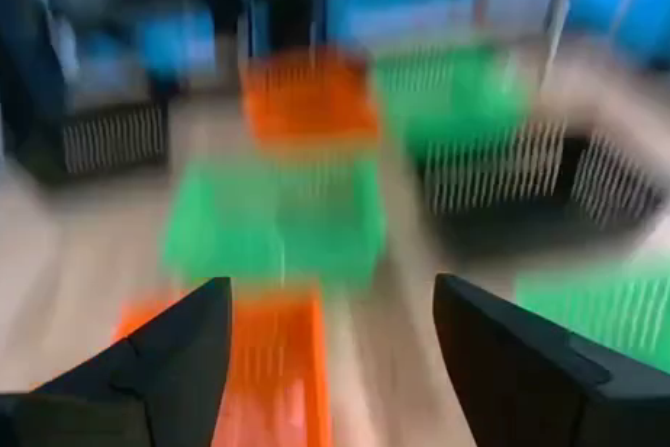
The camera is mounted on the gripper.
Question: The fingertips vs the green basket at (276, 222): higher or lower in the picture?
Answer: The fingertips are lower in the picture.

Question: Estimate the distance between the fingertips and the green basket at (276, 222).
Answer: I'd put it at 30.5 cm.

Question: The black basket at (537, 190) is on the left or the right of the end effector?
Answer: right

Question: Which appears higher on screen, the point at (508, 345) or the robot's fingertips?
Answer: In the shot, the robot's fingertips appear higher than the point at (508, 345).

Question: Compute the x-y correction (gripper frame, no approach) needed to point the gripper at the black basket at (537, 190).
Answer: Go 19.6 cm right and 6.7 cm down.

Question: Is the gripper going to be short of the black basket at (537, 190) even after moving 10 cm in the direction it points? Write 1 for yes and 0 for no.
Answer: 1

